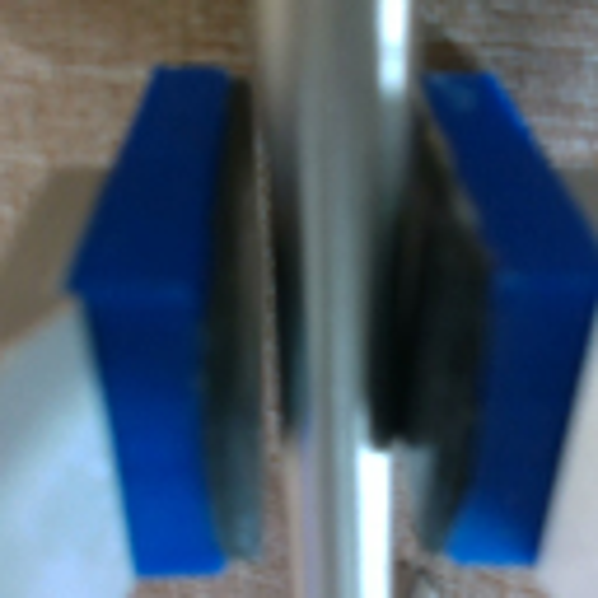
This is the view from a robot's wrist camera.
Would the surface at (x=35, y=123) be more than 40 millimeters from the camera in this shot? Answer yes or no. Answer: yes
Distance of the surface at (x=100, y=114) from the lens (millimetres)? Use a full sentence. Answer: Along the camera's viewing axis, the surface at (x=100, y=114) is 104 millimeters out.
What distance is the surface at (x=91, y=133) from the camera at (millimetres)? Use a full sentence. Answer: From the look of it, the surface at (x=91, y=133) is 105 millimeters from the camera.
